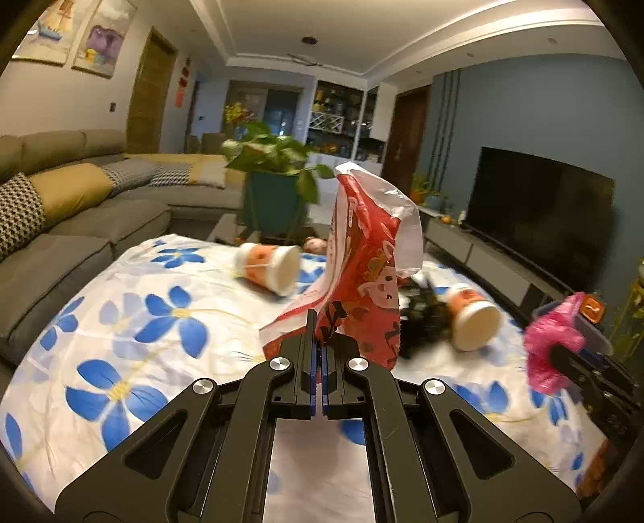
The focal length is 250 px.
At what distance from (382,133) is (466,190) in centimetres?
235.8

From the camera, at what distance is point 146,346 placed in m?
0.17

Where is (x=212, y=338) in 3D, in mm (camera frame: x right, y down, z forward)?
(-104, 78, 211)

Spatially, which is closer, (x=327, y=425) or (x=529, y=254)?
(x=327, y=425)

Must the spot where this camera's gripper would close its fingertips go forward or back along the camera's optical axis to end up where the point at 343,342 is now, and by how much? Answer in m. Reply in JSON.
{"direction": "back", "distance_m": 0.033}

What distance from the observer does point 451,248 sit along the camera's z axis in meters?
1.98

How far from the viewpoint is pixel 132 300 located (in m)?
0.22

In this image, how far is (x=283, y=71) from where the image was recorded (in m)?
3.71

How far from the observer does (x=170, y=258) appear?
0.33 metres

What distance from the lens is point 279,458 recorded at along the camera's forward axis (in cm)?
13.4

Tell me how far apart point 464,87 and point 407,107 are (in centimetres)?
143.5

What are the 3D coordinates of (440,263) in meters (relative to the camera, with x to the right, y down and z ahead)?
(1.159, 0.053, 2.186)

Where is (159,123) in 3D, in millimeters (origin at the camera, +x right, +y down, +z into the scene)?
(-2092, -1745, 2329)

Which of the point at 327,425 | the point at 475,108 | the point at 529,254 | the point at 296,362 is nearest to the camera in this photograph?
the point at 296,362

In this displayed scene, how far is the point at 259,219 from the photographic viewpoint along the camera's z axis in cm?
57.4

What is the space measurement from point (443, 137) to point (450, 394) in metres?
3.33

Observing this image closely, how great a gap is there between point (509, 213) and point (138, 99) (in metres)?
3.76

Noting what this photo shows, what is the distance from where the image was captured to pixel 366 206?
0.313ft

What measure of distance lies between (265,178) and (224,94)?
4.60 meters

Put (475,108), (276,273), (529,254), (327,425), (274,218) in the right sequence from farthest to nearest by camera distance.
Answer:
1. (475,108)
2. (529,254)
3. (274,218)
4. (276,273)
5. (327,425)

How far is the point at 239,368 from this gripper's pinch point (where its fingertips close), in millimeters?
116

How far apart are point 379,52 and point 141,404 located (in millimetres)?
4207

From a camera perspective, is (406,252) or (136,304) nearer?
(406,252)

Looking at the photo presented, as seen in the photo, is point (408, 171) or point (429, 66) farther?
point (408, 171)

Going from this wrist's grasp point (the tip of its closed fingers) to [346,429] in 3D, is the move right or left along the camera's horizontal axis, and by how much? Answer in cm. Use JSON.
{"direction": "right", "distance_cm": 2.2}

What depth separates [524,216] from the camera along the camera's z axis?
4.624ft

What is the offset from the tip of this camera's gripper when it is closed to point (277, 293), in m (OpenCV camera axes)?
(-0.056, 0.012, 0.186)
